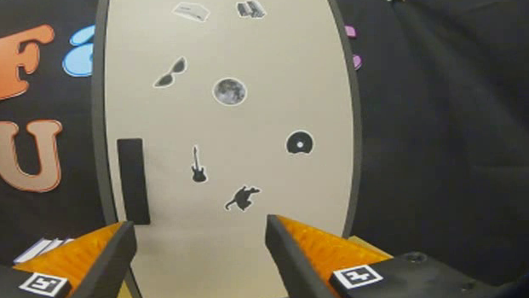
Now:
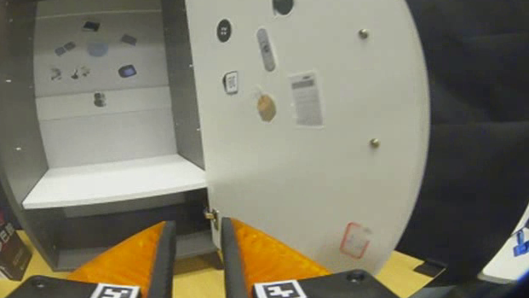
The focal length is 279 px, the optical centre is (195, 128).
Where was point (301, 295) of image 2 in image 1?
on the gripper
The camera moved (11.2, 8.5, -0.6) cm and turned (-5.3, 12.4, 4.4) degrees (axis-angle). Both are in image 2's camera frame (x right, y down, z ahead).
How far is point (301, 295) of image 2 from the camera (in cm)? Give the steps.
In image 1: it moves with the camera, so can't triangulate
Depth ≈ 6.7 cm
